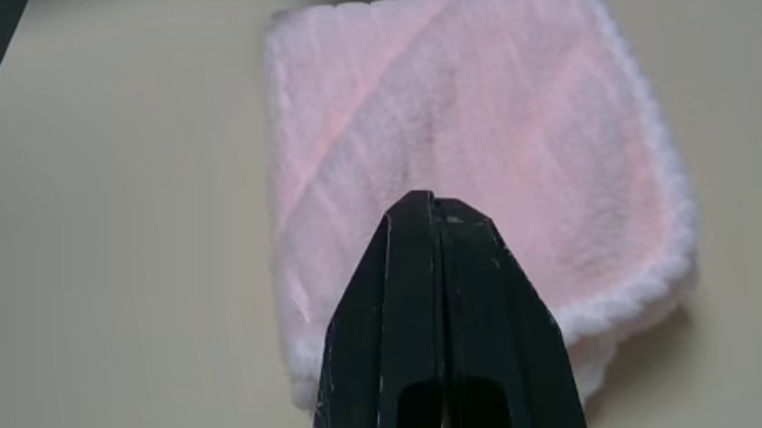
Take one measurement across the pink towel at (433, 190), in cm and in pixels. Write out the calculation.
Real size ≈ 13.2 cm
Endpoints: (273, 198), (686, 180)
Size in the image = √((686 - 273)² + (198 - 180)²) = 413 px
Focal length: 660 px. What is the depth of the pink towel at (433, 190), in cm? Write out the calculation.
Distance from the camera = focal length × real size / size in the image = 660 × 13.2 / 413 = 21.1 cm
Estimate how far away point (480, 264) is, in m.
0.101
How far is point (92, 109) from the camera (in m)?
0.278
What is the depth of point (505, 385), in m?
0.078
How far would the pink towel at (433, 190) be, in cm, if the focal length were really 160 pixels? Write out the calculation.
Distance from the camera = focal length × real size / size in the image = 160 × 13.2 / 413 = 5.1 cm
